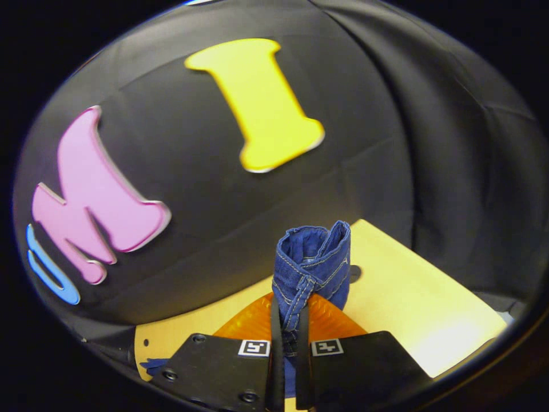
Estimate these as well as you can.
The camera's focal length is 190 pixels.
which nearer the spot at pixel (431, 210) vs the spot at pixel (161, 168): spot at pixel (161, 168)
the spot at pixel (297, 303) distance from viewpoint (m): 0.112
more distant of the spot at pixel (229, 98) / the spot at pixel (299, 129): spot at pixel (299, 129)
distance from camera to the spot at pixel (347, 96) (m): 0.326
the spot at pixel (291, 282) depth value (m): 0.124
